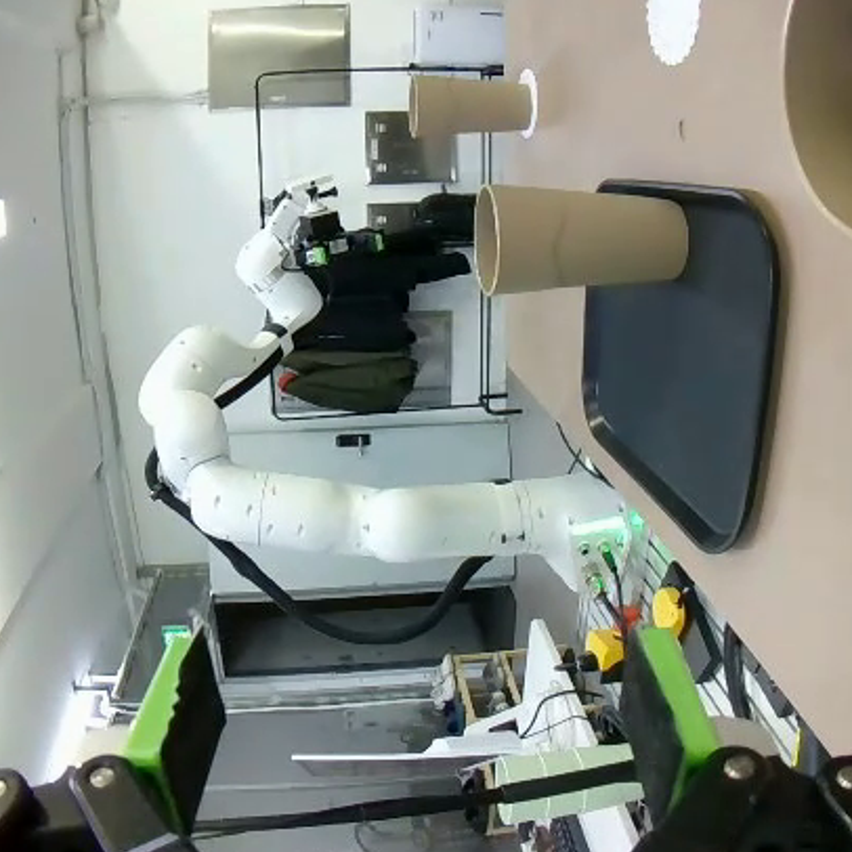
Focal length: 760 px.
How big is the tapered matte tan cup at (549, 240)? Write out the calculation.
True size ≈ 17.0 cm
Endpoints: (475, 240), (687, 240)
Apparent size = 687 - 475 = 212 px
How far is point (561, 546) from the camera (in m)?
1.065
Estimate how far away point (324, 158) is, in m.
4.020
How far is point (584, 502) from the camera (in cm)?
106.2
